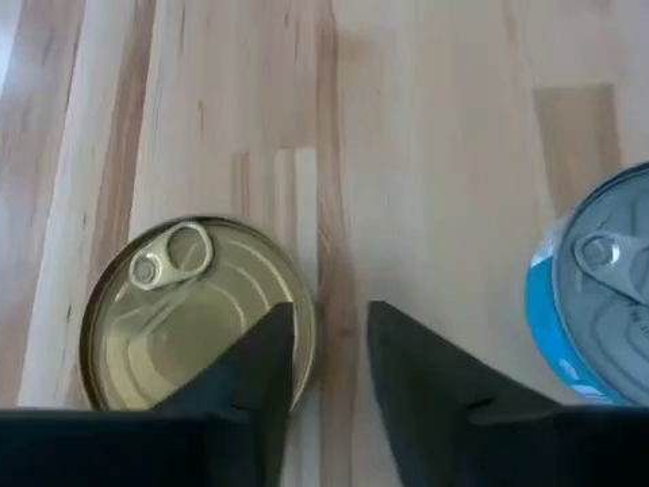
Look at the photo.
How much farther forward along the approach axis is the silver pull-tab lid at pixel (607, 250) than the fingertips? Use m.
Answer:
Around 0.031 m to go.
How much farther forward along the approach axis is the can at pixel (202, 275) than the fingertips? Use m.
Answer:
Around 0.075 m to go.
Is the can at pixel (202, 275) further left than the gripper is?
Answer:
yes
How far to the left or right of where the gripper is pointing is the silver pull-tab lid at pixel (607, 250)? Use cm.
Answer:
Maybe 8.7 cm to the right.
